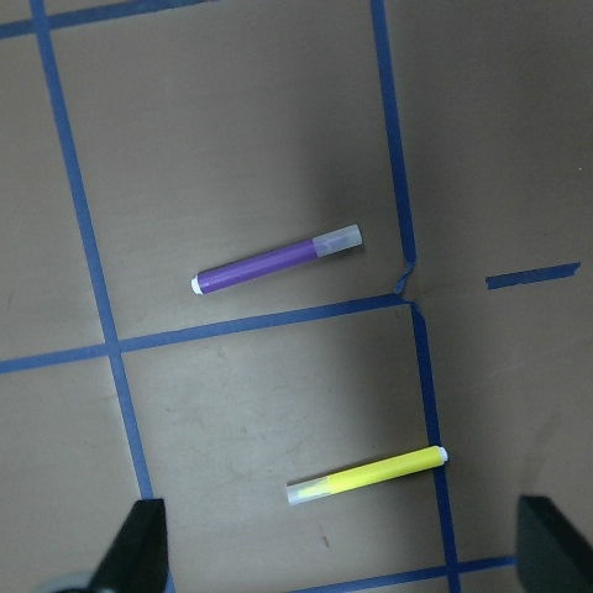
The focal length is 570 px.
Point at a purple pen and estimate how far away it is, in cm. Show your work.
Position in the image: (303, 252)
Edges: (191, 286), (360, 234)
Apparent span = √((360 − 191)² + (286 − 234)²) = 177 px
Physical span ≈ 13.3 cm
Depth = focal length × physical span / apparent span = 570 × 13.3 / 177 = 42.8 cm
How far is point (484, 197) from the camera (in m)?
0.434
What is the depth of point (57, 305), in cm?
44.2
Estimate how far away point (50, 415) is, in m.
0.456
